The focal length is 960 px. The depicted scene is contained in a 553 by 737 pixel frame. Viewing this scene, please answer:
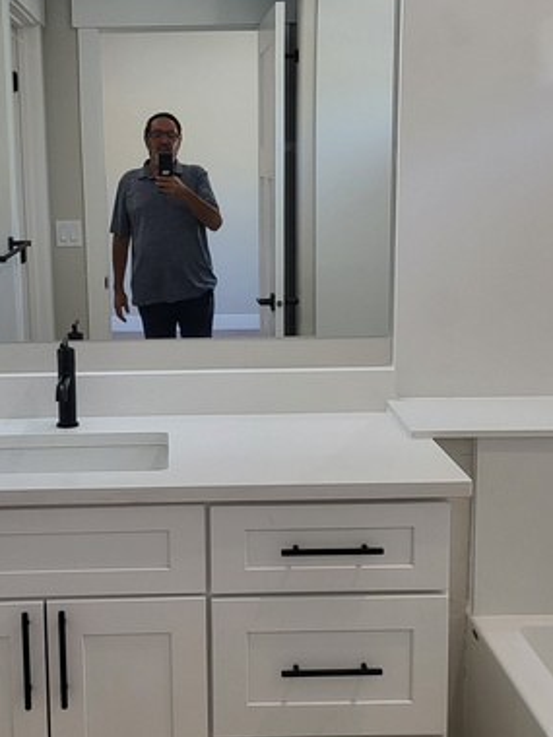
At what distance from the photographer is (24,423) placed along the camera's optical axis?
2289 mm

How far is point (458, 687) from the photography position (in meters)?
2.20

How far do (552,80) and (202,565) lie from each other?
1365mm

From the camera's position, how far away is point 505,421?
7.19ft

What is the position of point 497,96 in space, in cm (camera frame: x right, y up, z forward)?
(51, 64, 227)

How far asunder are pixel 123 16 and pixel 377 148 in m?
0.68

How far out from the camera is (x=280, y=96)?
226 cm

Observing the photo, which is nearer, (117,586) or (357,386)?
(117,586)

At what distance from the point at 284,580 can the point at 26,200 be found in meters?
1.09

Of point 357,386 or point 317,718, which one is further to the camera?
point 357,386

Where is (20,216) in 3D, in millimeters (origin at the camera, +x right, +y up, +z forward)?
(-620, 369, 2272)

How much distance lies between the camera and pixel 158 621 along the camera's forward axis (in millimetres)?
1868

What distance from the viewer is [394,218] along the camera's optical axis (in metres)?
2.32

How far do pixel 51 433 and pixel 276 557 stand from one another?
64 centimetres

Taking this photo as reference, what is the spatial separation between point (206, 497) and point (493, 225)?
100 cm

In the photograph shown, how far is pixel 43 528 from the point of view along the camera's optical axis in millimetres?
1821

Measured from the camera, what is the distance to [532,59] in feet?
7.39

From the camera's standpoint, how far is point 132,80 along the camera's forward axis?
222 cm

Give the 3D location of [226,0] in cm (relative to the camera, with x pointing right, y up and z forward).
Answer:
(-12, 86, 221)

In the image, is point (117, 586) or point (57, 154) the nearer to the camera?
point (117, 586)

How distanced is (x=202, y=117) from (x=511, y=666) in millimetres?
1369
